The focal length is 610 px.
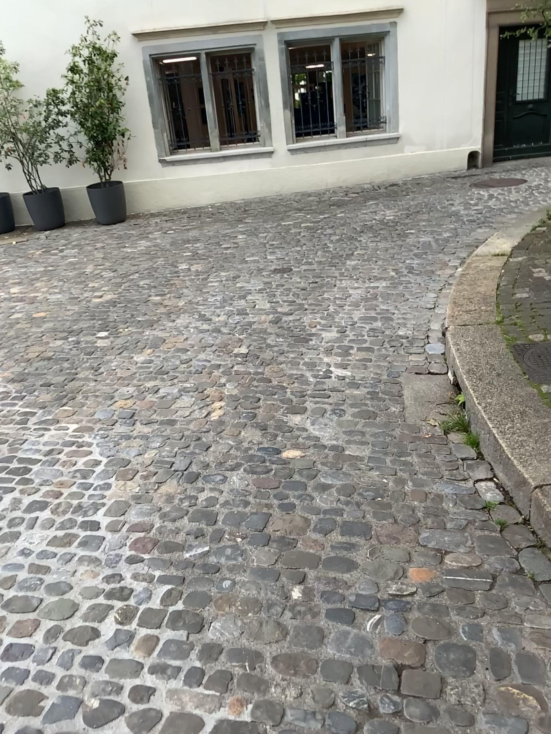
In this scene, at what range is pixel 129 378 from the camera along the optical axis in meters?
3.76

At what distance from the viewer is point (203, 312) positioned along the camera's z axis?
4.66 m

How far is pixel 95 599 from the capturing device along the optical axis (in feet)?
6.78

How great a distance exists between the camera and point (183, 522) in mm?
2412

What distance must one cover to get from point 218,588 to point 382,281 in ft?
10.9

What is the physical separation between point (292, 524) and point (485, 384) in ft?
3.94

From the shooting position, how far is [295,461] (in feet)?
9.08

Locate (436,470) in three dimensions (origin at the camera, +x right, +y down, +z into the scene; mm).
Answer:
(699, 481, 2635)

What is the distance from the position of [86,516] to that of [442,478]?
149 cm

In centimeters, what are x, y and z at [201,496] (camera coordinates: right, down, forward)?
(-31, 58, 257)

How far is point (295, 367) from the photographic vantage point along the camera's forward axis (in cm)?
368

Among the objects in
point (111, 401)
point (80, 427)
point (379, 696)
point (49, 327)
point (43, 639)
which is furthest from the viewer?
point (49, 327)

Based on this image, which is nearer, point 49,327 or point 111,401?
point 111,401

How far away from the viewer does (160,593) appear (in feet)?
6.75

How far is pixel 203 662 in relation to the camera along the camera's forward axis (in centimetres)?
177

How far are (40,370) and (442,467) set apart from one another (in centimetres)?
273

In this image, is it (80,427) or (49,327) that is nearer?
(80,427)

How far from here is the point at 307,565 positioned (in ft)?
6.97

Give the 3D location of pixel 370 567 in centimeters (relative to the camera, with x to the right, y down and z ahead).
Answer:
(33, 71, 209)

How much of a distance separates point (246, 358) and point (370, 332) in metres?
0.84

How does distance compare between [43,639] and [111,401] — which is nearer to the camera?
[43,639]

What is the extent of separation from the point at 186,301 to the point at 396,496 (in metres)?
2.96

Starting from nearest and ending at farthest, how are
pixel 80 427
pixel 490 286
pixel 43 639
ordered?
1. pixel 43 639
2. pixel 80 427
3. pixel 490 286
